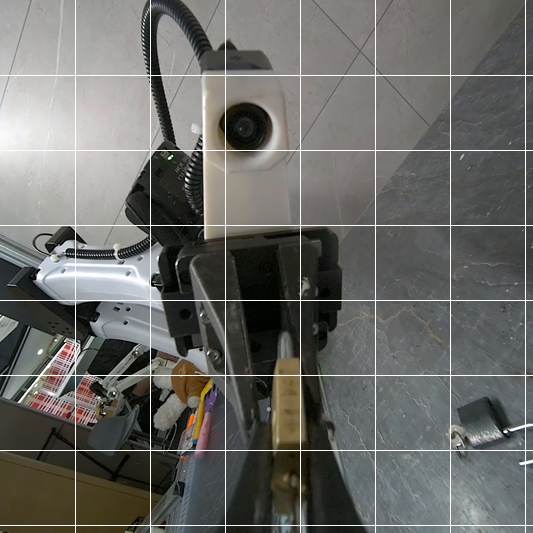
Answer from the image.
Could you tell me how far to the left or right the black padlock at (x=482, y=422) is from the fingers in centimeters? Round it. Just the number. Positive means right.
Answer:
+16
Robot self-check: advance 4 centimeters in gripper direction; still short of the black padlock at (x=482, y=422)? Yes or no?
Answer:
Yes.
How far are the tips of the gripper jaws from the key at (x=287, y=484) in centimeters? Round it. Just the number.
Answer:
2
